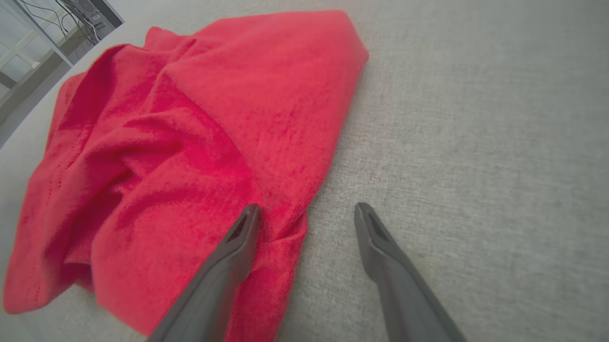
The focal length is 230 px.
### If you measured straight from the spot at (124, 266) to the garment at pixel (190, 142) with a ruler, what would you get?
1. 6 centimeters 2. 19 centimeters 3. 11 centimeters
1.

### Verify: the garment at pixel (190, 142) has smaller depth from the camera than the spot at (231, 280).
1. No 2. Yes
1.

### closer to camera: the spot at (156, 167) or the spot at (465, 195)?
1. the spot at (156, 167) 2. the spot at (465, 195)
2.

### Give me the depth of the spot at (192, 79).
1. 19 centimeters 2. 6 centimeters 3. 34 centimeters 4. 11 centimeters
4.

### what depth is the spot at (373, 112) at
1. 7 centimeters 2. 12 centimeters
2.

